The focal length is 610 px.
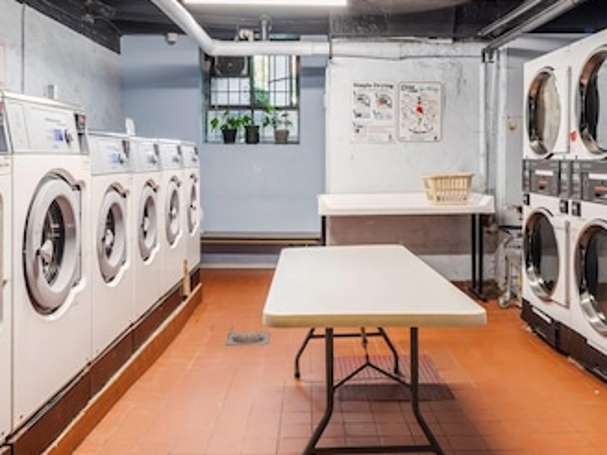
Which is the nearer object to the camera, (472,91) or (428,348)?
(428,348)

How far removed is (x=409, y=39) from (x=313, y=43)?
38.6 inches

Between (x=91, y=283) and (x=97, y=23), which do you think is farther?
(x=97, y=23)

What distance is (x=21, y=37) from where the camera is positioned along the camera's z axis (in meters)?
4.93

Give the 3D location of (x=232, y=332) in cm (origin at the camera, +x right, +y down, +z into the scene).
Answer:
(-56, 81, 489)

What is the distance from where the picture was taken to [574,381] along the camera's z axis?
3691mm

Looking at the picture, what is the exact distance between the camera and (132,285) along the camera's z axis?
3.88m

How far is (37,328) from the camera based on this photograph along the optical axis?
2569 mm

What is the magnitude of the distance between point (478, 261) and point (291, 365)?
2519 millimetres

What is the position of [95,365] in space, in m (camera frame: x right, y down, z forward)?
(-1.07, 0.70, 3.23)

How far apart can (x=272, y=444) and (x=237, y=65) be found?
5518 mm

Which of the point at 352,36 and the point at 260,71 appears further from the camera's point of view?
the point at 260,71

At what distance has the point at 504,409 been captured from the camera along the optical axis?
10.9 ft

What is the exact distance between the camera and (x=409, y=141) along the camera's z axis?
6.27 metres

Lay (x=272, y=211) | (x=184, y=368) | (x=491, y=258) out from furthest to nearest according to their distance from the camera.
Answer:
(x=272, y=211)
(x=491, y=258)
(x=184, y=368)

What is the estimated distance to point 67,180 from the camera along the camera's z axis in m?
2.92

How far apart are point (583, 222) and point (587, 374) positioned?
0.94m

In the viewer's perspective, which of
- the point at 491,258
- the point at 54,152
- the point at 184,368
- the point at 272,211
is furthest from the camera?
the point at 272,211

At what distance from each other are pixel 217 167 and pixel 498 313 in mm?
3757

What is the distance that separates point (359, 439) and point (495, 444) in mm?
630

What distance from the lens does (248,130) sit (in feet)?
24.1

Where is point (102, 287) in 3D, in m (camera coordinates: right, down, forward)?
(-1.08, 0.32, 3.37)

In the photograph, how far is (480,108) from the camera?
6.22 m
